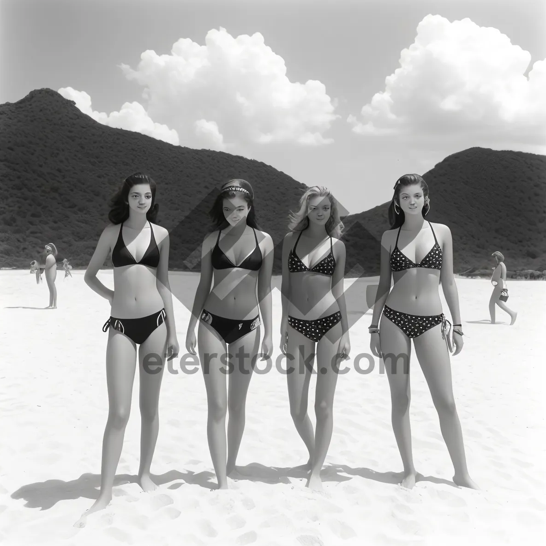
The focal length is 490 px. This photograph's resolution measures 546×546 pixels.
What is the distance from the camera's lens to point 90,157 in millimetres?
62197

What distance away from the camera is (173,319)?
3.47m

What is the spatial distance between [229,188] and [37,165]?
6104cm

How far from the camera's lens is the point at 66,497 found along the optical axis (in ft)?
11.5

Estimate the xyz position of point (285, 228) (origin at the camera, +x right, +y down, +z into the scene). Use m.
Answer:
(1.19, -4.09, 45.16)

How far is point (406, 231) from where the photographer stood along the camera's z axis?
3686mm

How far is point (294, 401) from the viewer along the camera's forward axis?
367cm

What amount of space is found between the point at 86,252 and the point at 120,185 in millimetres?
43146

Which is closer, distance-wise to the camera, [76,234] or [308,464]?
[308,464]

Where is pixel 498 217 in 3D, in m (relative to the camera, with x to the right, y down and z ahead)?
(22.56, -5.54, 48.92)

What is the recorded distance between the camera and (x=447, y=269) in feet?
11.9

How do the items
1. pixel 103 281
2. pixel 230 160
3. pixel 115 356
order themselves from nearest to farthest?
pixel 115 356, pixel 103 281, pixel 230 160

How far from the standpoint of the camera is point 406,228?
369 cm

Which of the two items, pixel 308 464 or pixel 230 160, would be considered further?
pixel 230 160

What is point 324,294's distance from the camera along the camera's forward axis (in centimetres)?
360

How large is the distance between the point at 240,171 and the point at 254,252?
200ft

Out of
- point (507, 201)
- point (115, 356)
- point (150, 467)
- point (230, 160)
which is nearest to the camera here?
point (115, 356)

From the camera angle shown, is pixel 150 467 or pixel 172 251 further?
pixel 172 251

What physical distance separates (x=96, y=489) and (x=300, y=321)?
1.98 meters

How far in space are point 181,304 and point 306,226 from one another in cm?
1086

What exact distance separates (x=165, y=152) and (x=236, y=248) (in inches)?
2550

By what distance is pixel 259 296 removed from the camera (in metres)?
3.59

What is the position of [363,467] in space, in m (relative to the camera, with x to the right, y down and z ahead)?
(0.76, 1.64, 4.11)
